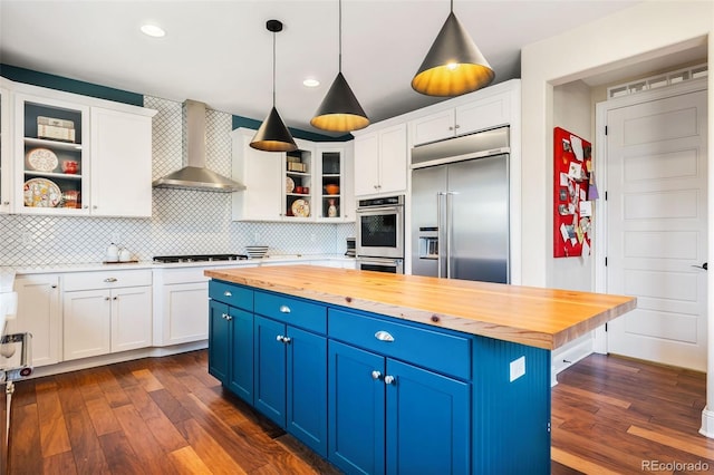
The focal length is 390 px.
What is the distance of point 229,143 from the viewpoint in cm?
479

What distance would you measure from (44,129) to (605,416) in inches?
192

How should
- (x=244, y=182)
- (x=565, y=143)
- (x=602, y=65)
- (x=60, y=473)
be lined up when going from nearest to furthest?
(x=60, y=473) < (x=602, y=65) < (x=565, y=143) < (x=244, y=182)

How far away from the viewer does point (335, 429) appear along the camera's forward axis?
1811 millimetres

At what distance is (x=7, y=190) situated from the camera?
10.5 feet

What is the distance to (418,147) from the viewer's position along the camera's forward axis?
3.92 metres

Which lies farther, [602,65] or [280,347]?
[602,65]

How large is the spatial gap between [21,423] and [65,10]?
2.65 metres

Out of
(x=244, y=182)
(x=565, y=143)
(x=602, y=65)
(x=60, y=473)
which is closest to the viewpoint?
(x=60, y=473)

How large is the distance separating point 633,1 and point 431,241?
226cm

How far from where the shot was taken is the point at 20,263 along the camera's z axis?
3.48 metres

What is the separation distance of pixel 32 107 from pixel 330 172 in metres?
3.14

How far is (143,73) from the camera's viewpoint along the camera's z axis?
3.56 meters

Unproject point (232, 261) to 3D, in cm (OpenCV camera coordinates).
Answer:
(-131, 25, 416)

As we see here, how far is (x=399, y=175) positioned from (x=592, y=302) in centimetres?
281

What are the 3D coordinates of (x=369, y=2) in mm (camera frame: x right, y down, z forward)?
(82, -1500, 2518)

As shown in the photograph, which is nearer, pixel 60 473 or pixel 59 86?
pixel 60 473

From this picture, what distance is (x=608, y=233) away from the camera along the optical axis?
12.4ft

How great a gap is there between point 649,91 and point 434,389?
3.64 metres

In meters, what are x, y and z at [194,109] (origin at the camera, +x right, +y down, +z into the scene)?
(-1.77, -1.39, 4.29)

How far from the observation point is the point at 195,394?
9.47ft

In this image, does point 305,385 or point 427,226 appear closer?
point 305,385

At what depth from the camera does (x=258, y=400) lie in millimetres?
2410
